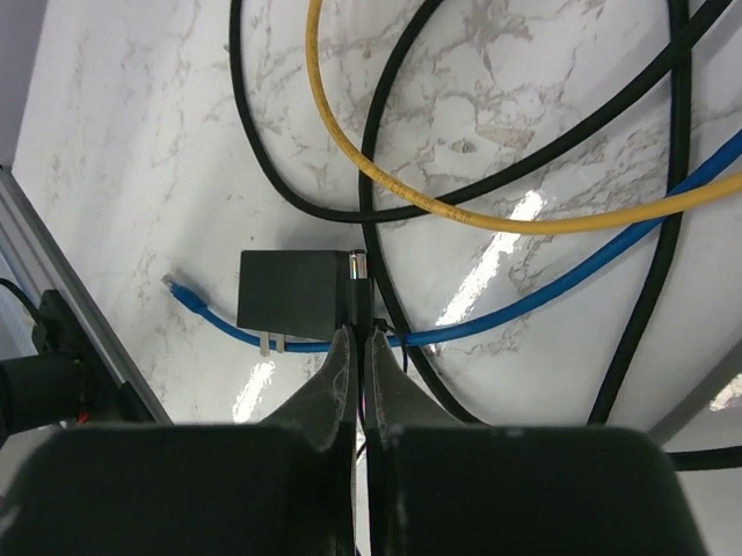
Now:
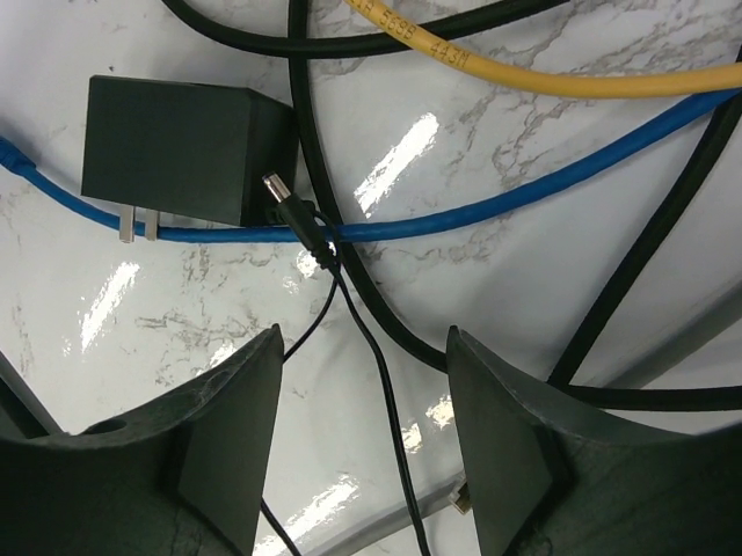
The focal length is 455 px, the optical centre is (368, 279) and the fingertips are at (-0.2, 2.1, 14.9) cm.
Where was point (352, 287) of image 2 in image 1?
[420, 378]
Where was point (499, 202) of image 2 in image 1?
[515, 307]
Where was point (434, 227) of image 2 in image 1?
[473, 329]
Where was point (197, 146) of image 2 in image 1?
[306, 290]
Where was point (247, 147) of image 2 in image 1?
[336, 287]
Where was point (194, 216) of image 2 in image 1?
[307, 336]
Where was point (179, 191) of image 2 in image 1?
[296, 319]
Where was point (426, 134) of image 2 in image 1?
[459, 263]
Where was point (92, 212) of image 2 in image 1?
[242, 336]
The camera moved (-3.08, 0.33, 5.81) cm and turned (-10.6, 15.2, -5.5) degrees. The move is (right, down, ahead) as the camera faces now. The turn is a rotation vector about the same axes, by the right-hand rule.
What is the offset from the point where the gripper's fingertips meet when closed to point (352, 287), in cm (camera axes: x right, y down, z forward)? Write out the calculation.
Match in image 1: (420, 378)
Lens distortion: small
With the camera's turn undone = (420, 378) rotated by (10.6, -15.2, 5.5) degrees = (293, 291)
Disparity in x = 293 - 352 = -59 px
Pixels from centre = 293 - 368 = -75 px
Depth = (focal length * move right - pixels from centre * move ahead) / disparity = (455 * (-3.08) - (-75) * 5.81) / (-59) = (-1401.4 - (-435.75)) / (-59) = -965.65 / (-59) = 16.4 cm
Right of the camera = (x - centre x) * depth / focal length = (352 - 368) * 16.4 / 455 = -0.6 cm
Down from the camera = (y - centre y) * depth / focal length = (287 - 279) * 16.4 / 455 = 0.3 cm
From the fingertips = (right, down, depth) - fingertips = (-0.6, 0.3, 16.4) - (-0.2, 2.1, 14.9) = (-0.4, -1.8, 1.5) cm
Between the fingers? no
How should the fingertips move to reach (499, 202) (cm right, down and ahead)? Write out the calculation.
Match in image 1: (515, 307)
Lens distortion: small
With the camera's turn undone = (515, 307) rotated by (10.6, -15.2, 5.5) degrees = (390, 231)
Disparity in x = 390 - 499 = -109 px
Pixels from centre = 390 - 368 = 22 px
Depth = (focal length * move right - pixels from centre * move ahead) / disparity = (455 * (-3.08) - 22 * 5.81) / (-109) = (-1401.4 - 127.82) / (-109) = -1529.22 / (-109) = 14.0 cm
Right of the camera = (x - centre x) * depth / focal length = (499 - 368) * 14.0 / 455 = 4.0 cm
Down from the camera = (y - centre y) * depth / focal length = (202 - 279) * 14.0 / 455 = -2.4 cm
From the fingertips = (right, down, depth) - fingertips = (4.0, -2.4, 14.0) - (-0.2, 2.1, 14.9) = (4.2, -4.5, -0.9) cm
Between the fingers? no
